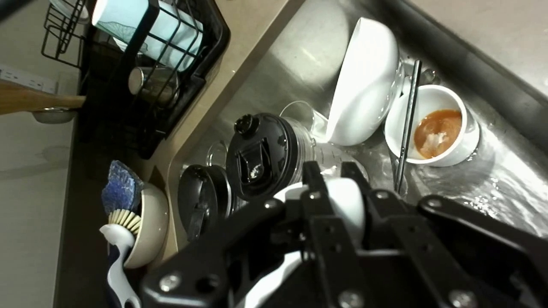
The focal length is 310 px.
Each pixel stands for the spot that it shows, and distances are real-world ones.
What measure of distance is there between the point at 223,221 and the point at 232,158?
0.247 m

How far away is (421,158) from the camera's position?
14.92 inches

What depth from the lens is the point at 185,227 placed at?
1.335 feet

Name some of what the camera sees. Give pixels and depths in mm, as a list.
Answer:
- dark stick [409, 124]: 355 mm

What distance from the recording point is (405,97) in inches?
14.33

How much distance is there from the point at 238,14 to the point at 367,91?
0.238 meters

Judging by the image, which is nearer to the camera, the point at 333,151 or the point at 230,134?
the point at 333,151

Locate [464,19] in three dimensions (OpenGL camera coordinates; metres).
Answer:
(0.134, 0.096, -0.223)

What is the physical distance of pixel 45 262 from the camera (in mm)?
467

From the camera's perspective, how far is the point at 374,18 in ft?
1.398

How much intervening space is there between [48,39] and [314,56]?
23.42 inches

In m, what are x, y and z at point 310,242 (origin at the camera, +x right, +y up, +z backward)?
(0.010, -0.027, -0.096)

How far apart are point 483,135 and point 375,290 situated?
36.1cm

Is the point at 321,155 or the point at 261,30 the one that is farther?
the point at 261,30

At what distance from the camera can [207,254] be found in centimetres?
9.4

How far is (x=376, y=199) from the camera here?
0.130m

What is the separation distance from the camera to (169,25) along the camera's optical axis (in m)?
0.426
